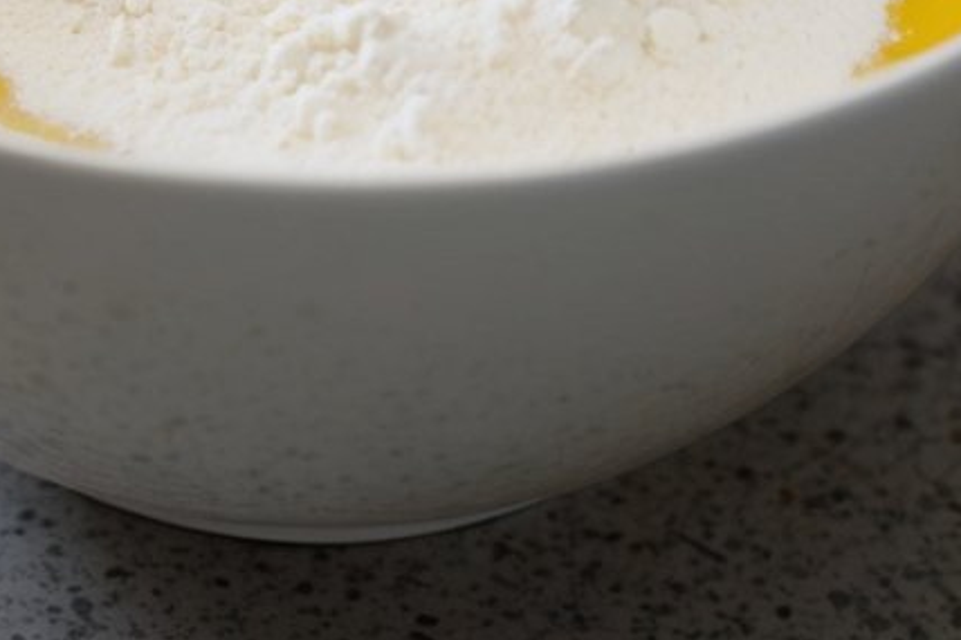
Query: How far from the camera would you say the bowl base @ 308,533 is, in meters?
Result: 0.529 meters
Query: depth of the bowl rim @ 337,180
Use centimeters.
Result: 44.2 centimeters
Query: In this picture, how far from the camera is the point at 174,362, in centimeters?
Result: 46.4 centimeters
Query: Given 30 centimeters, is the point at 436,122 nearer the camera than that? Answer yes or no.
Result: no
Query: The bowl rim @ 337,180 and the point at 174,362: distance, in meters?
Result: 0.036 meters
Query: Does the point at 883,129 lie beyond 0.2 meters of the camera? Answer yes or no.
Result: yes
